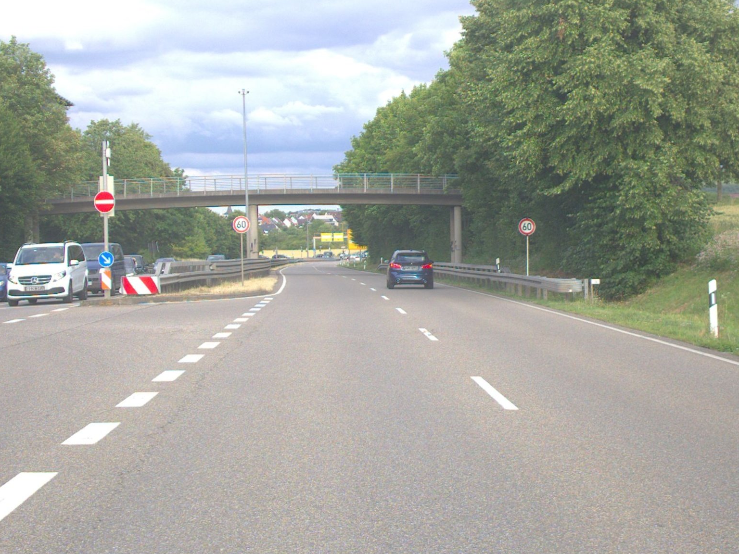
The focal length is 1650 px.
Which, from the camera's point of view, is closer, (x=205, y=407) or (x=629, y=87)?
(x=205, y=407)

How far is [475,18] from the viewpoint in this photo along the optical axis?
59.1m

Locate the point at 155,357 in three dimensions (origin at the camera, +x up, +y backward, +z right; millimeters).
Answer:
(-1121, -23138, -3009)

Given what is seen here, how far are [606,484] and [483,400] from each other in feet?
19.1

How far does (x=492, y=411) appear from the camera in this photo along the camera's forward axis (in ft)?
51.0

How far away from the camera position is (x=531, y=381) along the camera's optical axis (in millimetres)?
19142

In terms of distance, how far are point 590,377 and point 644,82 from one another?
101 feet

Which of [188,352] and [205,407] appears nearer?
[205,407]

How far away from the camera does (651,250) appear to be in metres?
49.7

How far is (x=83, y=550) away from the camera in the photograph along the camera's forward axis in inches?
329

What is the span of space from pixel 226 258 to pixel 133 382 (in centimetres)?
5042

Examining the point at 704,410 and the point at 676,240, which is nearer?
the point at 704,410

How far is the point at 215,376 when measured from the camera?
19502 mm

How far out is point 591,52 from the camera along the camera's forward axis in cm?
4992

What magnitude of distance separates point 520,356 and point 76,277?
1136 inches

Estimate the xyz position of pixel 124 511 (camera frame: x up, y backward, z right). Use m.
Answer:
(-1.34, -9.47, -1.41)

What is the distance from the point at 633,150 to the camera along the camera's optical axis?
1953 inches

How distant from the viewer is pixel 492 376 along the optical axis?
64.8 feet

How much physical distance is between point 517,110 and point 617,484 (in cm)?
4058

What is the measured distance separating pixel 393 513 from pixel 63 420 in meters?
5.94

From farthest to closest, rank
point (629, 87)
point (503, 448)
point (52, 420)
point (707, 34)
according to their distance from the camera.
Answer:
point (707, 34), point (629, 87), point (52, 420), point (503, 448)

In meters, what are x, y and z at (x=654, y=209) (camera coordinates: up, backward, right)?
(2.00, -49.30, 8.51)

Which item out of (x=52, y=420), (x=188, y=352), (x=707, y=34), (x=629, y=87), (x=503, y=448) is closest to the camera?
(x=503, y=448)
